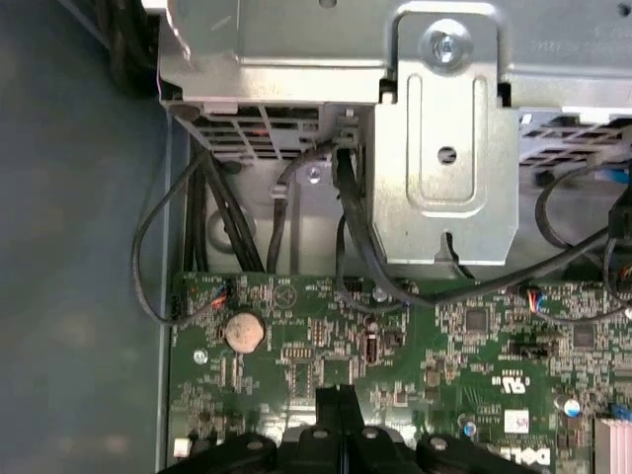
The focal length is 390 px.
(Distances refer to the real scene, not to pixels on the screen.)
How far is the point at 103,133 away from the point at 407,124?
107 mm

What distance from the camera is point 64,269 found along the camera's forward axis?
119 mm

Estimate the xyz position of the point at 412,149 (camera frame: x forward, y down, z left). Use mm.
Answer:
(129, -30, -32)

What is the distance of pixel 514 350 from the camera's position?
206 millimetres

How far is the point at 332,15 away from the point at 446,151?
6.0 cm

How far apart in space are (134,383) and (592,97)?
8.32 inches

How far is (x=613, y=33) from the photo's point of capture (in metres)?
0.13

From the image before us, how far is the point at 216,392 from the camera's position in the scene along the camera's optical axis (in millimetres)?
207

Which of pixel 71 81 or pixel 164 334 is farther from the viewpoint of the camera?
pixel 164 334

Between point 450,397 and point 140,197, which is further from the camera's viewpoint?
point 450,397

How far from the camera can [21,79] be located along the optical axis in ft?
0.32

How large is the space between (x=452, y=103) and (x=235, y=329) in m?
0.14

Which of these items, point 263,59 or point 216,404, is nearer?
point 263,59

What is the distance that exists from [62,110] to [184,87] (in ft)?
0.12

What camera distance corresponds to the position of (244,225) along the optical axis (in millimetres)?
220

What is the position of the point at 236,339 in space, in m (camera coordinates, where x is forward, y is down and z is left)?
(0.202, 0.051, 0.040)

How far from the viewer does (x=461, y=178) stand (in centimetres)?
12.9

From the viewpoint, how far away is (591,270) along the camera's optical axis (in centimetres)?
21.9

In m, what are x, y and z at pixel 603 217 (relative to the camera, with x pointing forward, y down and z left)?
(0.224, -0.013, -0.167)

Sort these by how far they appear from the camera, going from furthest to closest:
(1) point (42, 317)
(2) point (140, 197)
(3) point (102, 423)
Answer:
(2) point (140, 197) > (3) point (102, 423) > (1) point (42, 317)

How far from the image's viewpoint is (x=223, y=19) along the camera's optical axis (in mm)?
123

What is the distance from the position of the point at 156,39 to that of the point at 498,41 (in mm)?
117

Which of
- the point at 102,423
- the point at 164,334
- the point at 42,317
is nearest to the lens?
the point at 42,317
